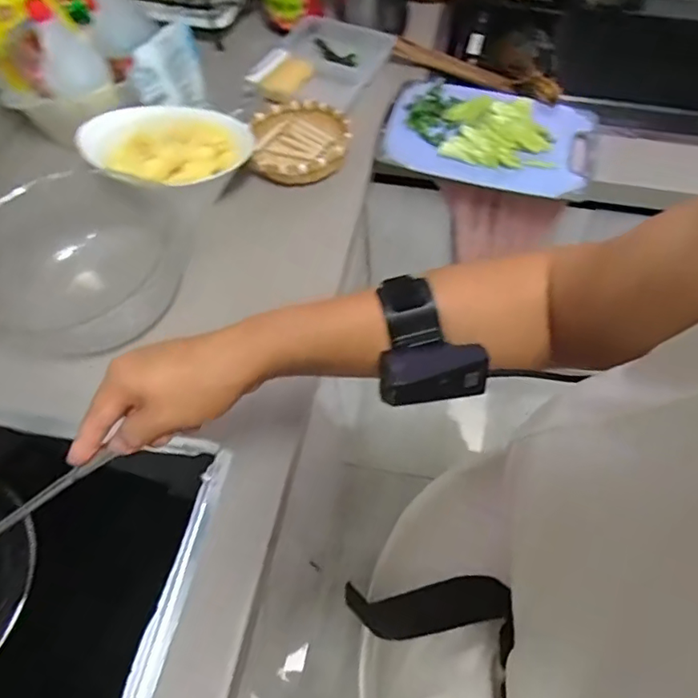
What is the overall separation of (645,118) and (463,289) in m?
1.11

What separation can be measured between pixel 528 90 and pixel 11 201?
79.8 centimetres

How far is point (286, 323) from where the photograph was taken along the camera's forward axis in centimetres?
35.3

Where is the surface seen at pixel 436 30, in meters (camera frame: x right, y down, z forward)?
(0.172, -0.624, 1.028)

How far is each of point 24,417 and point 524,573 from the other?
64.3 centimetres

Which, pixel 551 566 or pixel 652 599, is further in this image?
pixel 551 566

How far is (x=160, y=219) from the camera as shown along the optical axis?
75.1 centimetres

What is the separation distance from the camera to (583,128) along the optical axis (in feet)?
2.71

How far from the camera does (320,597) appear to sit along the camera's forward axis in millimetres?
1209

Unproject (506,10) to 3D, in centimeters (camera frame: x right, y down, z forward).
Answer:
(30.0, -64.7, 98.9)

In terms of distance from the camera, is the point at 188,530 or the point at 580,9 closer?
the point at 188,530

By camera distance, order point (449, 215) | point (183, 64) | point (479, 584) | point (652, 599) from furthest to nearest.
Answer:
point (449, 215)
point (183, 64)
point (479, 584)
point (652, 599)

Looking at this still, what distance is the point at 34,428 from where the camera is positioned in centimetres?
67.3

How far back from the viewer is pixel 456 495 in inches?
16.05

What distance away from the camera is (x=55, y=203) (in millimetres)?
727

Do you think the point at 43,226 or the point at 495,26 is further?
the point at 495,26

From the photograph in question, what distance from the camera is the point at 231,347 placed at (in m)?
0.35

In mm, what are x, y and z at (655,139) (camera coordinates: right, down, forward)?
(495, -338, 825)

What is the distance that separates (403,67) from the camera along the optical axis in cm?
93.4

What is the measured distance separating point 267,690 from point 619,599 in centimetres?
107.7

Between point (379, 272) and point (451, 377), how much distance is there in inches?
27.49

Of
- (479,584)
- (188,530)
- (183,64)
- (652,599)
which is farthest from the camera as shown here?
(183,64)

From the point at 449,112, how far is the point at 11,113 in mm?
641
